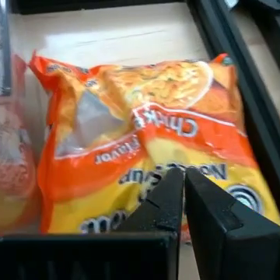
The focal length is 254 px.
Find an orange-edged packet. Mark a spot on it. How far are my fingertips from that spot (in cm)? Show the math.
Where the fingertips would meet: pixel (188, 182), depth ≈ 10.9 cm
Orange-edged packet: pixel (150, 148), depth ≈ 12.2 cm
Ahead = object depth − fingertip depth = 12.2 − 10.9 = 1.3 cm
Right of the fingertips ≈ -1.7 cm
Down from the fingertips ≈ -1.4 cm
Distance = √(ahead² + right² + down²) = √(1.3² + (-1.7)² + (-1.4)²) = 2.6 cm
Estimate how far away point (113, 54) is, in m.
0.19
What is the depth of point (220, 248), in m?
0.06
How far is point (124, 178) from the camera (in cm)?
11.8
